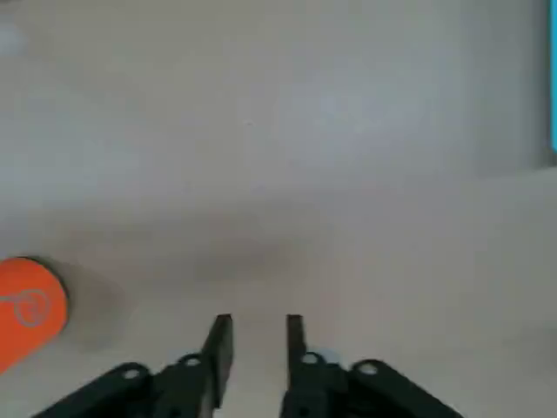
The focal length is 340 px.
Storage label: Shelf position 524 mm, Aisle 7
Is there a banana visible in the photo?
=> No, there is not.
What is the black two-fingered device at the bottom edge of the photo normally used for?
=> It is a gripper, which is normally used for grasping and holding objects.
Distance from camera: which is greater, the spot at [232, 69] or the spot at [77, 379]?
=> The spot at [77, 379]
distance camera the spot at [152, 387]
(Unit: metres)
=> 0.102 m
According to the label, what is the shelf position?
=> 524 mm
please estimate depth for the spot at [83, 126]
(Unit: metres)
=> 0.608 m
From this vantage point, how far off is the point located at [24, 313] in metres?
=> 0.555 m
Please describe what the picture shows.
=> The picture shows a pale, smooth surface with black gripper fingers at the bottom, part of an orange object with a rounded end and a faint emblem at the left, and a sliver of a bright blue object at the upper right.
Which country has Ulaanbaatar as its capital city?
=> Ulaanbaatar is the capital city of Mongolia.
